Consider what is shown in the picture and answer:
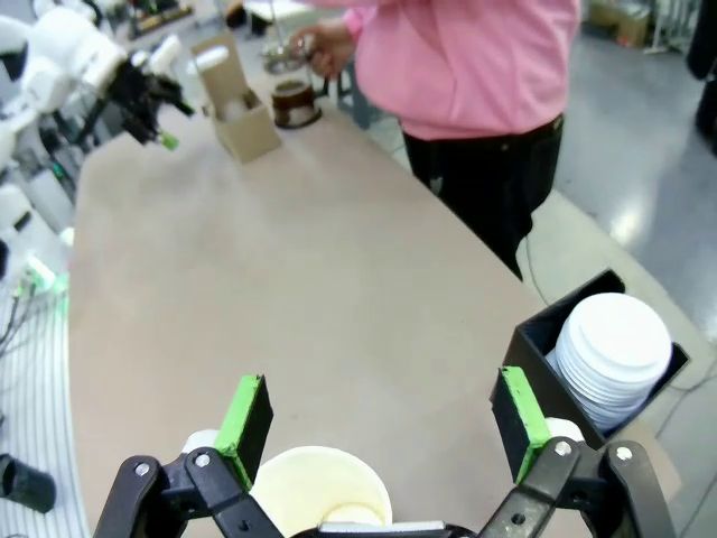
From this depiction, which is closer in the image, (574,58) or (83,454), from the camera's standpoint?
(83,454)

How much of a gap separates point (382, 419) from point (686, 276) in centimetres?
178.9

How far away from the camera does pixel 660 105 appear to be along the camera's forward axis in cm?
232.5

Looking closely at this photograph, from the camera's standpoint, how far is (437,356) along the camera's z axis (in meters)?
0.43

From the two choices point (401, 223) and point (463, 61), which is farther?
point (401, 223)

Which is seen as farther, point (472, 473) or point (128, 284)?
point (128, 284)

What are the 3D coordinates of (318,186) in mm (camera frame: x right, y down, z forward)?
(-65, -145, 636)

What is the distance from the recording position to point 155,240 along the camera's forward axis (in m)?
0.62

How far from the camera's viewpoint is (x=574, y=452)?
0.291 ft

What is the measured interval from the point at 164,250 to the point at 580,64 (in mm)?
3564

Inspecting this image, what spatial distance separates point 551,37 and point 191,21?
201.5 cm

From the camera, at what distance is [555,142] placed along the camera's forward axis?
1.890 feet

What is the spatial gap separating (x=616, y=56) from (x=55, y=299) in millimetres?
4369

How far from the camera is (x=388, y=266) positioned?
20.38 inches

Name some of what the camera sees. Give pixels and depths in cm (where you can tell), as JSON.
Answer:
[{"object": "white paper cup", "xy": [322, 493]}, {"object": "coffee", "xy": [294, 109], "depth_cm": 73.7}]

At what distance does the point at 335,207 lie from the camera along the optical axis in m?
0.60

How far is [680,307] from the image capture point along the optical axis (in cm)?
134.3

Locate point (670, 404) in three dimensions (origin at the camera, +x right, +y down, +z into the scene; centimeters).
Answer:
(111.8, 45.1, 111.4)
